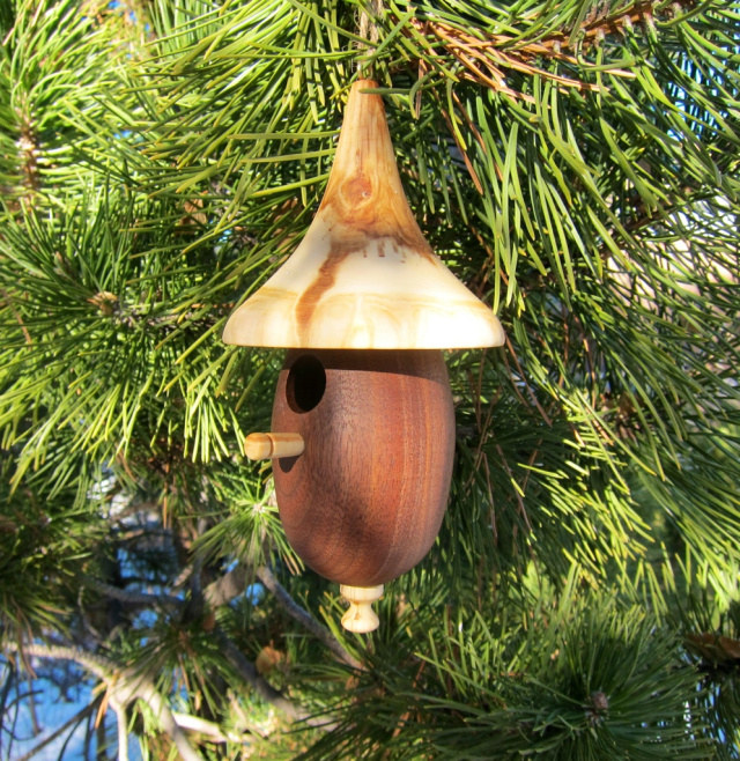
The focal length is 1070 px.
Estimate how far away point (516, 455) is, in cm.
43.9
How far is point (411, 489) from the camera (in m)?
0.33
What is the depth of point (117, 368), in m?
0.44
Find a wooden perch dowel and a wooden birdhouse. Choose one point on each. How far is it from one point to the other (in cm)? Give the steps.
Wooden perch dowel: pixel (273, 445), depth ≈ 31.6 cm
Wooden birdhouse: pixel (362, 371), depth ≈ 32.3 cm
Offset across the image ≈ 3.4 cm
Depth offset = 32.3 − 31.6 = 0.7 cm
Distance = √(offset across the image² + depth offset²) = √(3.4² + 0.7²) = 3.5 cm
